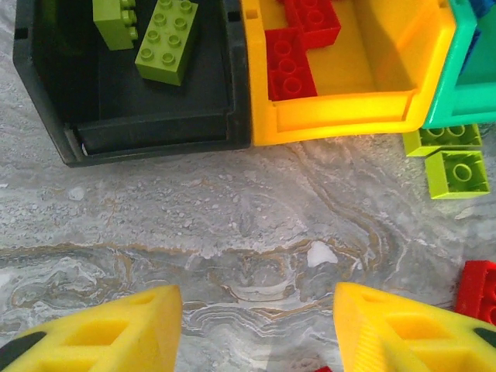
<question>If air were blown at the lime green legos from the outside inward toward the photo's middle, which way would the lime green legos be pushed, right or left?</question>
<answer>right</answer>
<question>If someone said the camera shows the lime green legos on the gripper's left, would you agree or disagree?</question>
<answer>agree</answer>
<question>Would the black bin located at (x=155, y=132) be on the right or left hand side of a person facing the camera head-on?</question>
<answer>right</answer>
